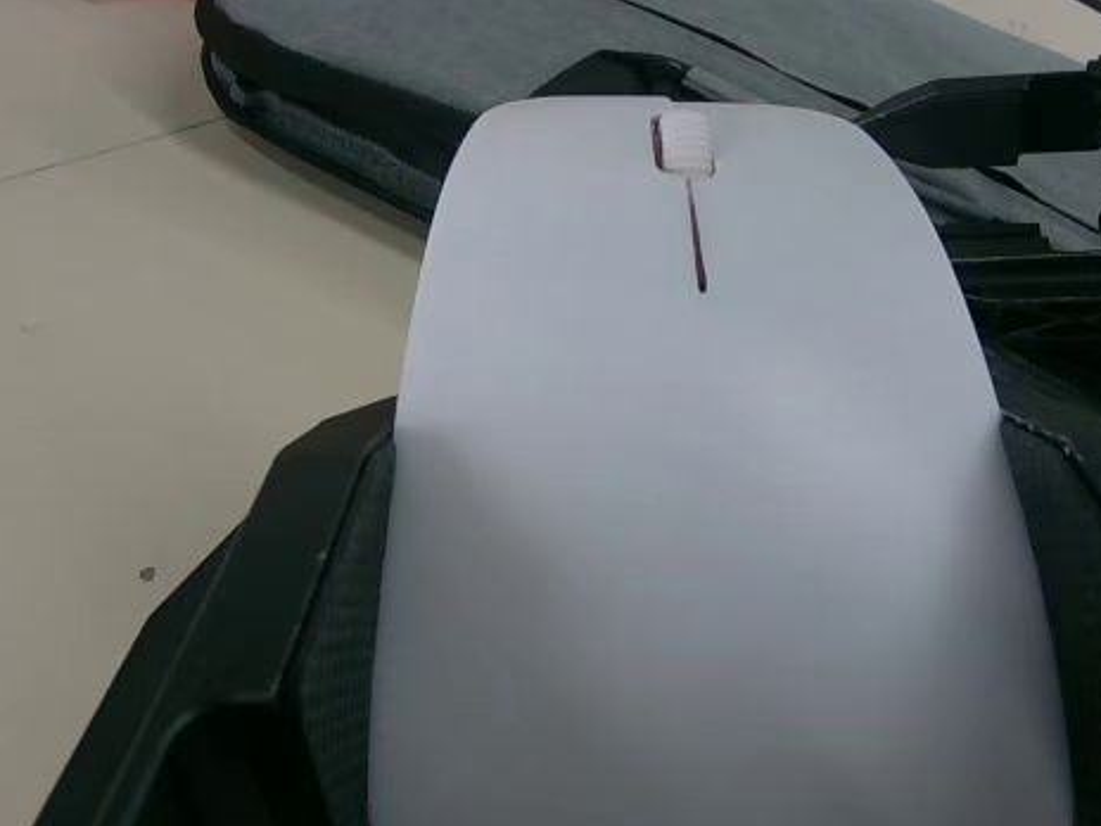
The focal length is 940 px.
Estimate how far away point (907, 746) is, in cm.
6.7
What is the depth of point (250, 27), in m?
0.25
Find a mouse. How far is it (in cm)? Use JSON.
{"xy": [715, 639], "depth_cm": 6.8}
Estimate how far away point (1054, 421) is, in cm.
7.7
